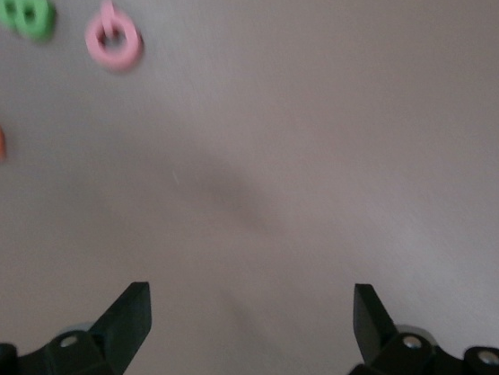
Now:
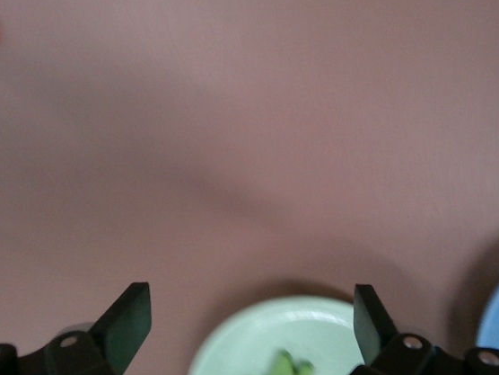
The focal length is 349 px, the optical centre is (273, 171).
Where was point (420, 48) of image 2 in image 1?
[498, 301]
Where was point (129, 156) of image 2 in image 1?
[148, 348]
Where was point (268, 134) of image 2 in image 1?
[322, 356]
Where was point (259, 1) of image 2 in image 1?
[347, 212]
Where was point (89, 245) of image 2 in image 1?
out of view
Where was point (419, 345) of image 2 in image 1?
on the gripper
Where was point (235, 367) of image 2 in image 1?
out of view
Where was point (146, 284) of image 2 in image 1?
on the gripper
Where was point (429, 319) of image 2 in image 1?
out of view
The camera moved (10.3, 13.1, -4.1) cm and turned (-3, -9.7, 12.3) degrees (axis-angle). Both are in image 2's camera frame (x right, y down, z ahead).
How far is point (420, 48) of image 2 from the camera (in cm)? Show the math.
Match in image 1: (498, 301)
Lens distortion: small
With the camera's turn undone = (498, 301) rotated by (3, 9.7, -12.3) degrees = (613, 234)
Disparity in x = 613 - 420 = 193 px
Pixels from centre = 613 - 273 = 340 px
Depth = (focal length × move right - pixels from centre × move ahead) / disparity = (349 × 10.3 - 340 × (-4.1)) / 193 = (3594.7 - (-1394)) / 193 = 4988.7 / 193 = 25.8 cm
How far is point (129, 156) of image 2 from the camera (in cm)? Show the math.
Match in image 1: (148, 348)
Lens distortion: small
With the camera's turn undone = (148, 348) rotated by (3, 9.7, -12.3) degrees = (249, 335)
Disparity in y = 335 - 156 = 179 px
Pixels from centre = 335 - 171 = 164 px
Depth = (focal length × move down - pixels from centre × move ahead) / disparity = (349 × 13.1 - 164 × (-4.1)) / 179 = (4571.9 - (-672.4)) / 179 = 5244.3 / 179 = 29.3 cm
